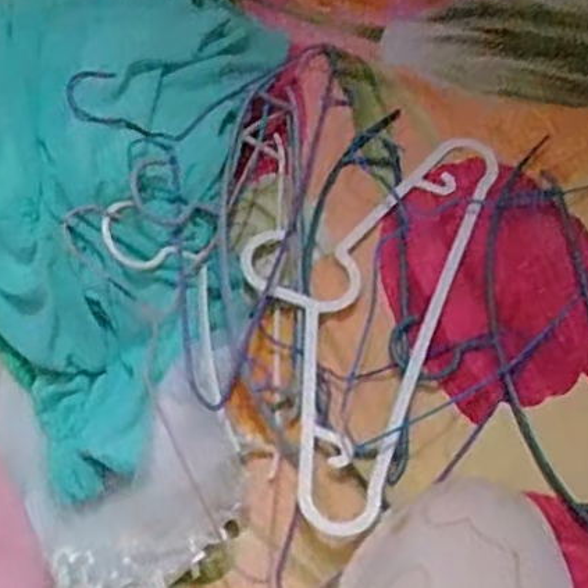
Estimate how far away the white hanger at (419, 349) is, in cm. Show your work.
Endpoints: (459, 137), (320, 533)
Actual span: about 35.1 cm
Span in the image = sqrt((459 - 320)^2 + (533 - 137)^2) = 420 px
Focal length: about 830 px
Depth = focal length * actual span / span in the image = 830 * 35.1 / 420 = 69.4 cm
